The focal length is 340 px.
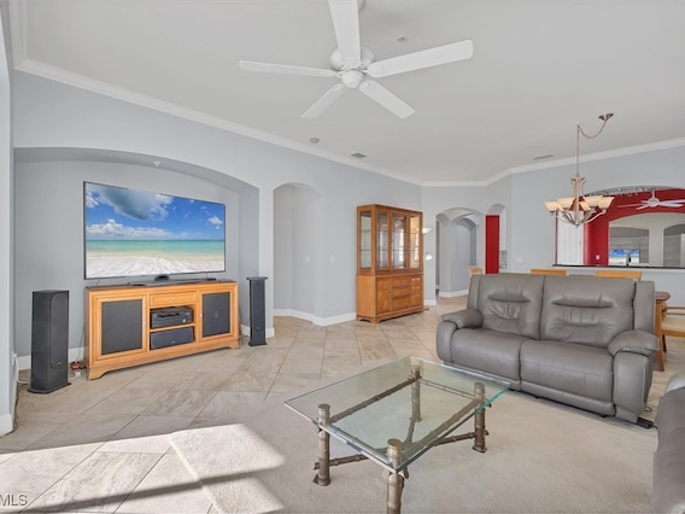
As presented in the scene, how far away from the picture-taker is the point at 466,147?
17.5ft

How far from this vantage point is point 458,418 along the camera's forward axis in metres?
1.77

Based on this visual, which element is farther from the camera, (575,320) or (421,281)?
(421,281)

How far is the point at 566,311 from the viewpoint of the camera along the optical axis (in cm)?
318

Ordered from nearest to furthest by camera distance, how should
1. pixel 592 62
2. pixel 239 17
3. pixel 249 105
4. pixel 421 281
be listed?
pixel 239 17 < pixel 592 62 < pixel 249 105 < pixel 421 281

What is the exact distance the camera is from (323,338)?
4809mm

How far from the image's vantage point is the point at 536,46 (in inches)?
108

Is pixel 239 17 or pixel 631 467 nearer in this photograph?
pixel 631 467

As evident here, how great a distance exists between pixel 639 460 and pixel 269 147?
465 centimetres

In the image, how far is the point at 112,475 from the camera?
179 cm

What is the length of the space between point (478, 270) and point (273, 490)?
4283mm

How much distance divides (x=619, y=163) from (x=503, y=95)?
3.45 meters

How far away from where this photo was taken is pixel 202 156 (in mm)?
3989

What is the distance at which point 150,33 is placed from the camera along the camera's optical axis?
2.50 meters

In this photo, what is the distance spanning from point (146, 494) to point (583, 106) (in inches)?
202

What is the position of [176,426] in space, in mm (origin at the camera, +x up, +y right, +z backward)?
(-1178, -1157, -2325)

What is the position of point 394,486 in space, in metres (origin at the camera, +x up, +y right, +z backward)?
(-0.92, 0.21, -1.38)

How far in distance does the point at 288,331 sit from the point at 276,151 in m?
2.67

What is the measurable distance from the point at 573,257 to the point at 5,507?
7.93 m

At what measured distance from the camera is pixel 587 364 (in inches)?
100

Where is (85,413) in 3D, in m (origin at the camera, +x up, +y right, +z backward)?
(-1.17, -1.94, -2.48)

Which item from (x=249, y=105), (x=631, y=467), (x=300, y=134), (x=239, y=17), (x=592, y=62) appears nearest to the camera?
(x=631, y=467)

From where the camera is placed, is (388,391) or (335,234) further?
(335,234)
